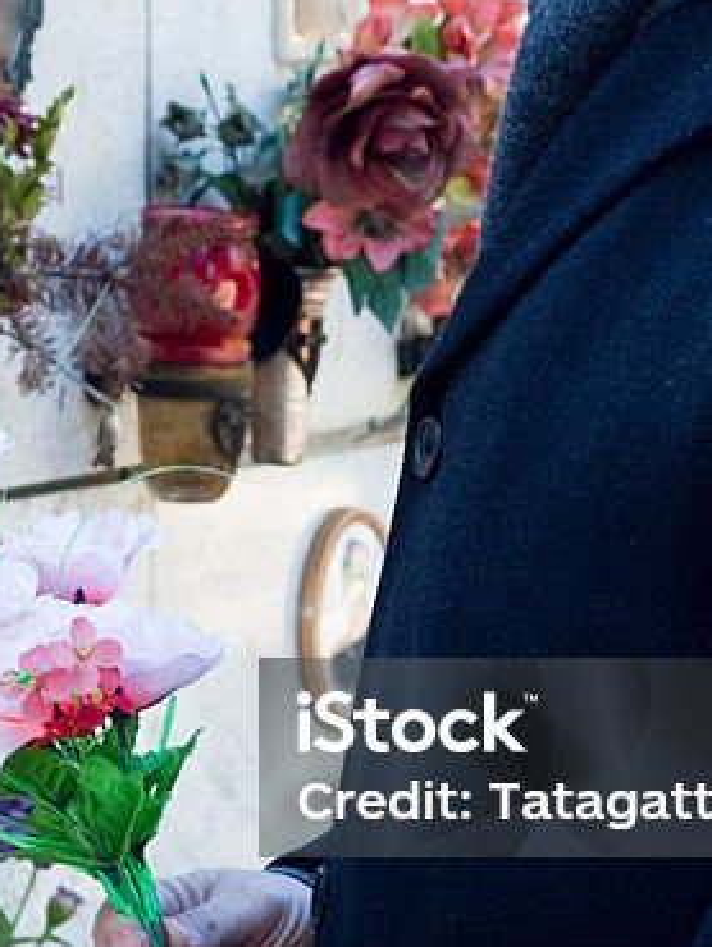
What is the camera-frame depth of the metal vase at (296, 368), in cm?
339.8
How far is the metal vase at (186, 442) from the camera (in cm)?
325.8
